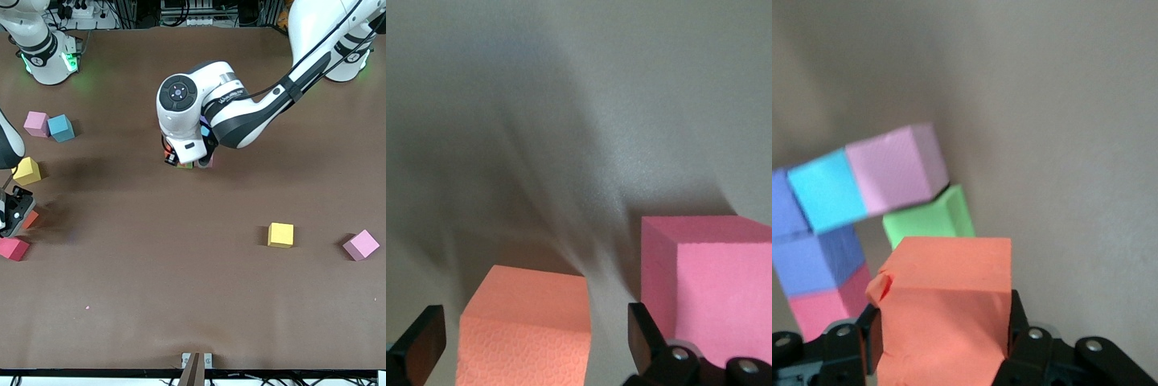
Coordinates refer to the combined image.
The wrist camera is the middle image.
[request] How far is the orange block at [527, 321] laterally from where the fingertips are? Give it in cm.
[reply] Left: 0.3 centimeters
[request] Looking at this photo, what's the depth of the orange block at [527, 321]? Give it in cm.
[reply] 13.8 centimeters
